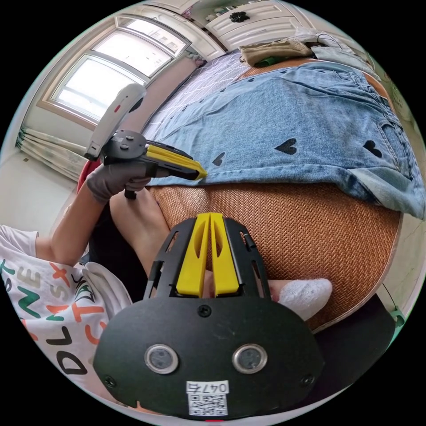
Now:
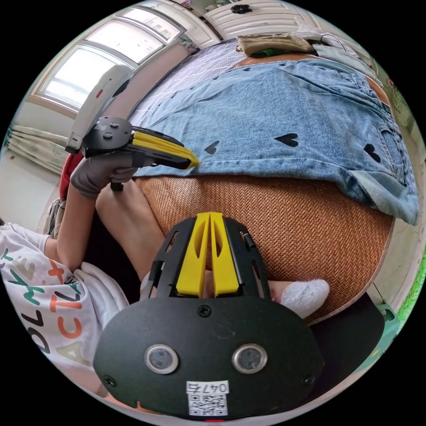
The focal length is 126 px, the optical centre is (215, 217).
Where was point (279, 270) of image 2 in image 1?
[281, 270]
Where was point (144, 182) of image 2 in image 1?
[158, 190]
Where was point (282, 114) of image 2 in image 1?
[282, 120]
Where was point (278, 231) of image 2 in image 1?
[279, 232]
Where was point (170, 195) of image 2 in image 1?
[181, 201]
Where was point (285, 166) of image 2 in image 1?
[284, 172]
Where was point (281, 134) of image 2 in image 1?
[281, 142]
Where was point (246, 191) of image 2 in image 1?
[249, 195]
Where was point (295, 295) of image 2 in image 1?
[294, 293]
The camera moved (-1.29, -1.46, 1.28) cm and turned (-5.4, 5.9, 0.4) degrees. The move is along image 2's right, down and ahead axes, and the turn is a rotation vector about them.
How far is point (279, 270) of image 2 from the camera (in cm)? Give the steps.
Same point in image 1: (281, 270)
Lens distortion: too large to triangulate
Depth ~ 14.6 cm
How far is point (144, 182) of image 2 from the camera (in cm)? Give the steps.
Same point in image 1: (158, 190)
Lens distortion: too large to triangulate
Depth ~ 38.5 cm
